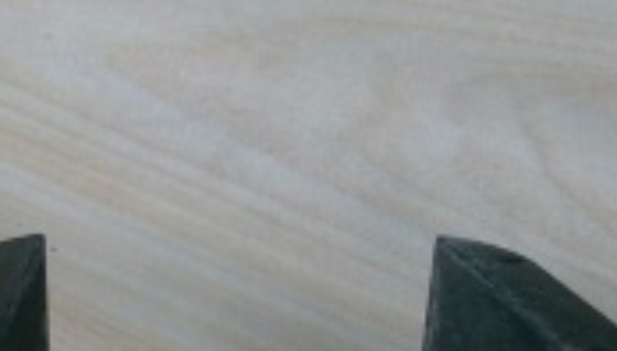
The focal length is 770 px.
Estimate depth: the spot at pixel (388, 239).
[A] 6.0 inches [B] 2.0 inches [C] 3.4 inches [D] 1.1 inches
A

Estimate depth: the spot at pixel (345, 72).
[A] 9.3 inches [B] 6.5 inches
B

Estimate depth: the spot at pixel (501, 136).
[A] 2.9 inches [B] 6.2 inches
B

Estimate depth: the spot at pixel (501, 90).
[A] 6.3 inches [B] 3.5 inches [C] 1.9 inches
A

